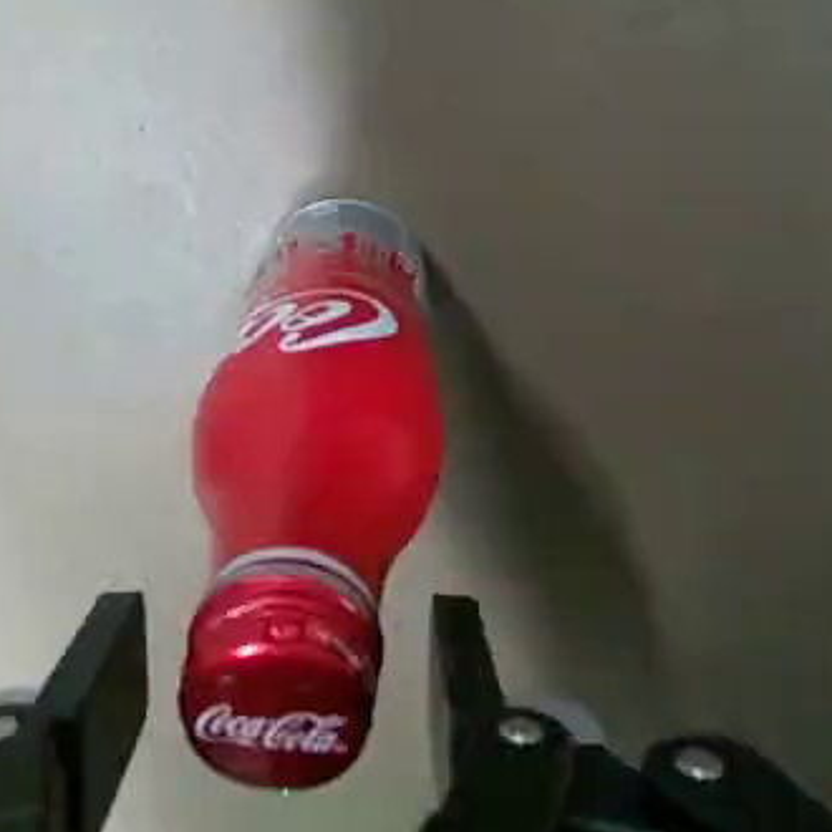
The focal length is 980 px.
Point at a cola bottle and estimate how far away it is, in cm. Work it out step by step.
Position in the image: (318, 432)
Endpoints: (194, 487), (430, 500)
Size in pixels = sqrt((430 - 194)^2 + (500 - 487)^2) = 236 px
Actual size ≈ 4.2 cm
Depth = focal length * actual size / size in pixels = 980 * 4.2 / 236 = 17.4 cm
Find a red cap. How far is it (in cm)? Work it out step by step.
Position in the image: (283, 641)
Endpoints: (261, 784), (298, 567)
Size in pixels = sqrt((298 - 261)^2 + (784 - 567)^2) = 220 px
Actual size ≈ 2.8 cm
Depth = focal length * actual size / size in pixels = 980 * 2.8 / 220 = 12.5 cm
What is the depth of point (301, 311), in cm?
20.1
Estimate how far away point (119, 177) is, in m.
0.30
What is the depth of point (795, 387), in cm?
30.8
